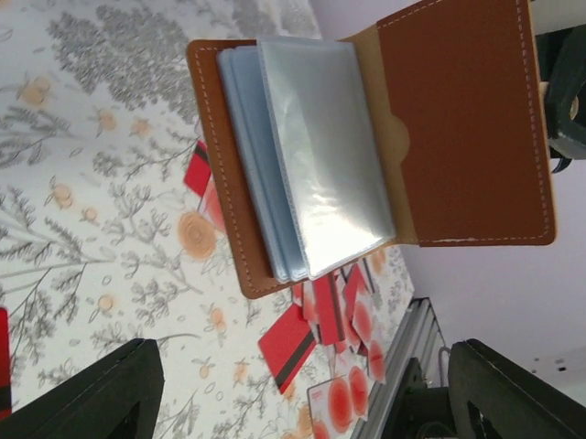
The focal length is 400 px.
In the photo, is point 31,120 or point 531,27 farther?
point 31,120

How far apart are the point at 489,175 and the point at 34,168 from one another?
23.3 centimetres

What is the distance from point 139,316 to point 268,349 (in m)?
0.135

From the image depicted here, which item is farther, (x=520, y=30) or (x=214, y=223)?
(x=214, y=223)

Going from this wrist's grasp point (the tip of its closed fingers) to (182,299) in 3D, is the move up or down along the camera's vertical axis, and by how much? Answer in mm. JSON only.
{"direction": "down", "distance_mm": 23}

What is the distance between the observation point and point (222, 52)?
0.487 feet

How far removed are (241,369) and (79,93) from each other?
23.1 cm

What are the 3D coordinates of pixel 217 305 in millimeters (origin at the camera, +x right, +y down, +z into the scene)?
(-59, 67, 313)

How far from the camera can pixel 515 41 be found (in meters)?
0.138

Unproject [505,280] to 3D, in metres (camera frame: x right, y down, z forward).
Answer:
(0.410, 0.117, 0.752)

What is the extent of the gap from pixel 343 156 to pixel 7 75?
20.1cm

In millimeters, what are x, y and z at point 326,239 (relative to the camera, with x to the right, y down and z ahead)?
(14, 8, 161)

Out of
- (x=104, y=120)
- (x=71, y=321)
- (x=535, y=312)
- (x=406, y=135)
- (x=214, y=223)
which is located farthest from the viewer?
(x=535, y=312)

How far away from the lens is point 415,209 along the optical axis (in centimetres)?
17.5

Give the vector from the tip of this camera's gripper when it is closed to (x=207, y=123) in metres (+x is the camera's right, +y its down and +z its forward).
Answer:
(-0.036, -0.070, 0.054)

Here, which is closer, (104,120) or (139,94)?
(104,120)

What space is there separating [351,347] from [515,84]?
39.3 centimetres

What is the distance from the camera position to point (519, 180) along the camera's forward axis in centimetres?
14.7

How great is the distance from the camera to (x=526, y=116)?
14.1 centimetres

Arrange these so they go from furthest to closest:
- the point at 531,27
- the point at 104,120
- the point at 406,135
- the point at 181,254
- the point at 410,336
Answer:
the point at 410,336 > the point at 181,254 > the point at 104,120 > the point at 406,135 > the point at 531,27

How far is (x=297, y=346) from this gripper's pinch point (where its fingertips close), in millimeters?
306

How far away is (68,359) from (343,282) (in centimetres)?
34.9

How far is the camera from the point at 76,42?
27.0cm

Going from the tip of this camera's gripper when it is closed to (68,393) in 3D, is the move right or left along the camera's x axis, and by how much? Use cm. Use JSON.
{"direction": "left", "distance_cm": 4.2}

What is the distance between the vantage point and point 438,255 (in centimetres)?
79.6

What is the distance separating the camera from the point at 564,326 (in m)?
0.726

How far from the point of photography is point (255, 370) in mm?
329
